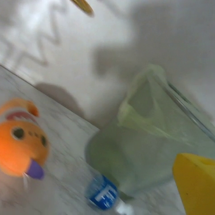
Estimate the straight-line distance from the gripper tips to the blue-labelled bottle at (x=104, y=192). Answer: 12.4in.
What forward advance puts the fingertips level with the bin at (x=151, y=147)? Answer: 8.2in.
